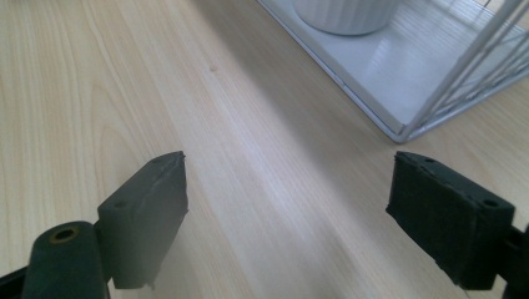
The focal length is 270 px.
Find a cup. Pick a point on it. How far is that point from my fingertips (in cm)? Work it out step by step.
Where the fingertips would meet: at (285, 165), depth ≈ 11.2 cm
Cup: at (341, 16), depth ≈ 18.1 cm
Ahead = object depth - fingertip depth = 18.1 - 11.2 = 6.9 cm
Right of the fingertips ≈ 4.3 cm
Down from the fingertips ≈ -9.6 cm
Straight-line distance = √(ahead² + right² + down²) = √(6.9² + 4.3² + (-9.6)²) = 12.6 cm
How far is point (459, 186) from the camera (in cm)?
7.1
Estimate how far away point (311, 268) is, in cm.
12.8
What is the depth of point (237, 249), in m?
0.132
